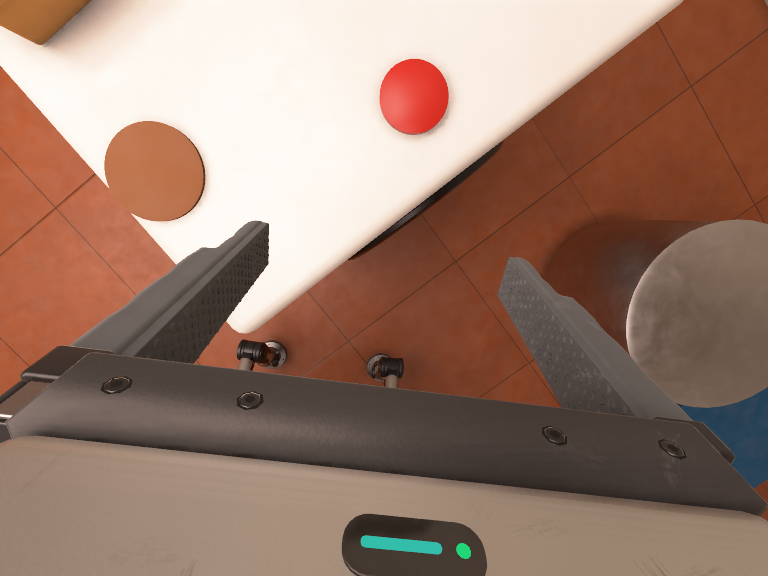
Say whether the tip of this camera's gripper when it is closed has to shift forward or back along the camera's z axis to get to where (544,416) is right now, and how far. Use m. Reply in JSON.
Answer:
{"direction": "back", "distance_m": 0.130}

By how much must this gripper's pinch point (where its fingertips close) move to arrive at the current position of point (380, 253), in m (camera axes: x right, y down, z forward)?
(-0.014, -0.100, 1.063)

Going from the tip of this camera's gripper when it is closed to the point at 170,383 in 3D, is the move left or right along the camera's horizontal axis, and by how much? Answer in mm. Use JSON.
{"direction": "left", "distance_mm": 42}

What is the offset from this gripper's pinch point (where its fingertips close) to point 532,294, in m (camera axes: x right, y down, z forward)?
(0.065, 0.018, -0.037)

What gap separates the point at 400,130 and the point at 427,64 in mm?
67

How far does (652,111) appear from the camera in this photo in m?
1.213

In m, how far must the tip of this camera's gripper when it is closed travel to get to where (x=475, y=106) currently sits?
0.271

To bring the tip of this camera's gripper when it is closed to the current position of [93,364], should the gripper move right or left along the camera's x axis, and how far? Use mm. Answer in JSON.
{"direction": "left", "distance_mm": 58}

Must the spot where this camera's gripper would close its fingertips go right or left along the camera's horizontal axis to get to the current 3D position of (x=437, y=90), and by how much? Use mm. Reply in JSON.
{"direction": "right", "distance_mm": 51}

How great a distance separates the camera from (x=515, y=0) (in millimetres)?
377

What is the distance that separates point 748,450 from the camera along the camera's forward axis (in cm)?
118.9

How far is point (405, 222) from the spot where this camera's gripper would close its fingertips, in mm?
452

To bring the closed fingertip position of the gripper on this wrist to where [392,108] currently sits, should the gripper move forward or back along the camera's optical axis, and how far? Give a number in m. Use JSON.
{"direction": "forward", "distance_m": 0.174}

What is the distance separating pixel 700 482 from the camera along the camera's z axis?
0.224 ft

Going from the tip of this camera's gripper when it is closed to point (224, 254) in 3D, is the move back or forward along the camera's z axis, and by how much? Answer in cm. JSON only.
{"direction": "back", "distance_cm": 5.5}

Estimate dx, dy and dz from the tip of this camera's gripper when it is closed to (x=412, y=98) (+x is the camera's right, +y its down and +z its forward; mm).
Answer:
(26, -173, 170)

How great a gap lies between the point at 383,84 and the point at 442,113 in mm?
66

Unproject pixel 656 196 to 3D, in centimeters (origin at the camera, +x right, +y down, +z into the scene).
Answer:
(90.7, -30.5, 126.4)

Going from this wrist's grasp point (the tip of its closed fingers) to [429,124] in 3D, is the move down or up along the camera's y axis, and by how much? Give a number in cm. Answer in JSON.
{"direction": "up", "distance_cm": 15.2}
